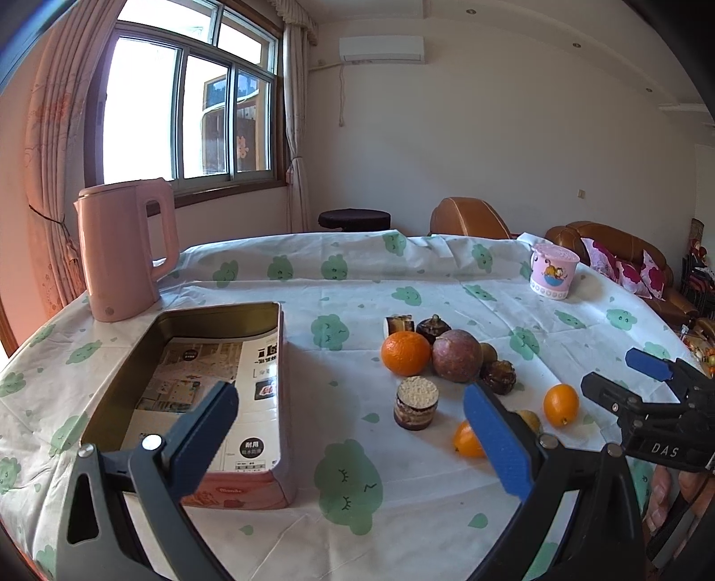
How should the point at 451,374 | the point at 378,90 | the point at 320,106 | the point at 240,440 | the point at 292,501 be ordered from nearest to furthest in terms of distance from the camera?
1. the point at 292,501
2. the point at 240,440
3. the point at 451,374
4. the point at 378,90
5. the point at 320,106

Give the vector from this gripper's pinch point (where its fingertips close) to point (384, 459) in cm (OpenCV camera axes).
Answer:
(2.4, 7.2, 3.7)

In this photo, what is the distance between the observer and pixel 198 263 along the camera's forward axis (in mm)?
433

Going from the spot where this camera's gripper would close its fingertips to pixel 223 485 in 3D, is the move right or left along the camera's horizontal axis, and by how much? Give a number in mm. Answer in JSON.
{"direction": "left", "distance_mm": 66}

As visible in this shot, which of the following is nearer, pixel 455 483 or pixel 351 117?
pixel 455 483

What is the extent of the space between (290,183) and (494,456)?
2.466 meters

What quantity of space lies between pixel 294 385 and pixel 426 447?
0.126 meters

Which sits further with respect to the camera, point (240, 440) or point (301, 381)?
point (301, 381)

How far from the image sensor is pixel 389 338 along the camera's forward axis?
0.256 metres

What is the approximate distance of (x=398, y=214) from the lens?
2.461 m

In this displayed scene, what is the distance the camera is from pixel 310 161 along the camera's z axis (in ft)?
7.742

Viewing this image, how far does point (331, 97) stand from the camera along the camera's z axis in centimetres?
205.1

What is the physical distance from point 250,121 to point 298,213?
3.082ft

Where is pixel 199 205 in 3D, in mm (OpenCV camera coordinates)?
(-843, -563, 1297)

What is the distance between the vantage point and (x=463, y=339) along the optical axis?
0.224m

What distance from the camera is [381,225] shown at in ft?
6.830

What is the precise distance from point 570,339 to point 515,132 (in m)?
2.590

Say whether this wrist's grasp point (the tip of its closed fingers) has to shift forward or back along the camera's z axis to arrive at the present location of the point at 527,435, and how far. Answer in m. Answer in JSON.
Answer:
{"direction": "back", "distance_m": 0.065}

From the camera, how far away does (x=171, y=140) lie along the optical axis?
1.041 metres

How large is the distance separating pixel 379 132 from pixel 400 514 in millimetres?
2665

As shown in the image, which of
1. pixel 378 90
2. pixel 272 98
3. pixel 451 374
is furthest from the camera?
pixel 378 90

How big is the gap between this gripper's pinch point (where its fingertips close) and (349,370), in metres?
0.128

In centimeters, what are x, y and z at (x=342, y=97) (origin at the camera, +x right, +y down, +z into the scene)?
(-6.2, -197.4, 203.4)

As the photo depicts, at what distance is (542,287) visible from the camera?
41.2 cm

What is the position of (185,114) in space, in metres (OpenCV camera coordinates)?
(-0.948, -1.109, 1.073)

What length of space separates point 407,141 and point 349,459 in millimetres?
2598

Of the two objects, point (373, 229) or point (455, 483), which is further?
point (373, 229)
